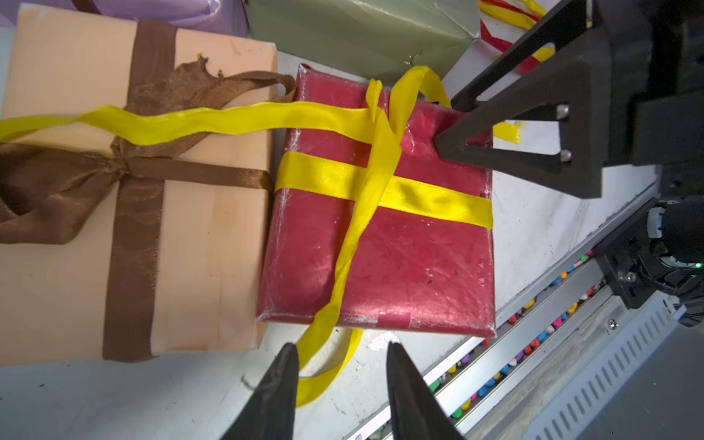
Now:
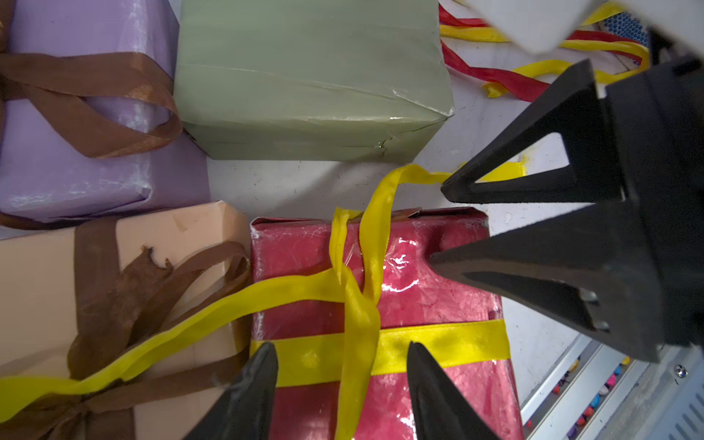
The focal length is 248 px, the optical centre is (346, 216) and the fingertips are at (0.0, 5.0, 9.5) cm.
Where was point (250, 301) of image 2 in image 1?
[292, 115]
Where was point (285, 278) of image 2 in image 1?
[325, 106]
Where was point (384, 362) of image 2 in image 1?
[392, 199]
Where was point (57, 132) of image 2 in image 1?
out of view
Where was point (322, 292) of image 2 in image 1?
[353, 130]
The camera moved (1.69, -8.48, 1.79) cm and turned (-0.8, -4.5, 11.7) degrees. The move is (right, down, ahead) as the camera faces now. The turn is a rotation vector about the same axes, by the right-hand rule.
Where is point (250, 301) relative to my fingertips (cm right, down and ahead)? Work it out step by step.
In image 1: (292, 115)
Lens distortion: small
With the camera's turn undone = (292, 115) rotated by (0.8, 4.5, -11.7) degrees = (292, 124)
Disparity in y = 124 − 301 = -177 px
Pixels from centre = 124 − 216 = -92 px
Depth = (focal length × move down − pixels from centre × move ahead) ÷ disparity = (248 × (-8.48) − (-92) × 1.79) ÷ (-177) = (-2103.04 − (-164.68)) ÷ (-177) = -1938.36 ÷ (-177) = 11.0 cm
Right of the camera ≈ -4.3 cm
Down from the camera ≈ 3.5 cm
Offset = (right, down, depth) − fingertips = (-4.3, 3.5, 11.0) − (0.0, 5.0, 9.5) = (-4.3, -1.5, 1.5) cm
Between the fingers? no
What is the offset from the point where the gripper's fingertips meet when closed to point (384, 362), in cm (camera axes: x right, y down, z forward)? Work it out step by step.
In image 1: (392, 199)
Lens distortion: small
With the camera's turn undone = (392, 199) rotated by (0.8, 4.5, -11.7) degrees = (408, 184)
Disparity in y = 184 − 362 = -178 px
Pixels from centre = 184 − 216 = -32 px
Depth = (focal length × move down − pixels from centre × move ahead) ÷ disparity = (248 × (-8.48) − (-32) × 1.79) ÷ (-178) = (-2103.04 − (-57.28)) ÷ (-178) = -2045.76 ÷ (-178) = 11.5 cm
Right of the camera ≈ 1.8 cm
Down from the camera ≈ 6.4 cm
Offset = (right, down, depth) − fingertips = (1.8, 6.4, 11.5) − (0.0, 5.0, 9.5) = (1.8, 1.4, 2.0) cm
Between the fingers? no
